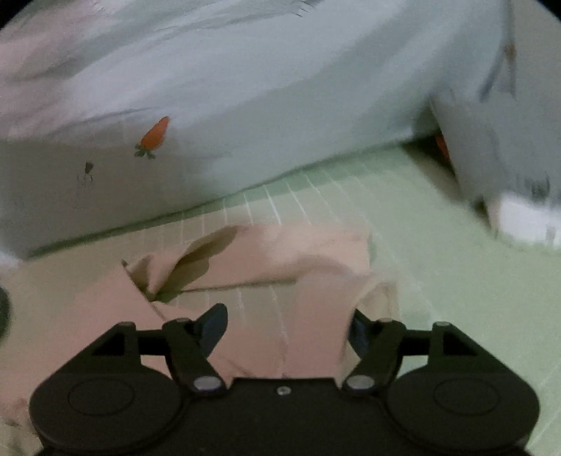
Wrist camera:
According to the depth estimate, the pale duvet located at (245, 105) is 330mm from the camera.
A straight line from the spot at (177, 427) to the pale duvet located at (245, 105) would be 374mm long.
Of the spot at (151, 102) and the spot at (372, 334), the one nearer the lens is the spot at (372, 334).
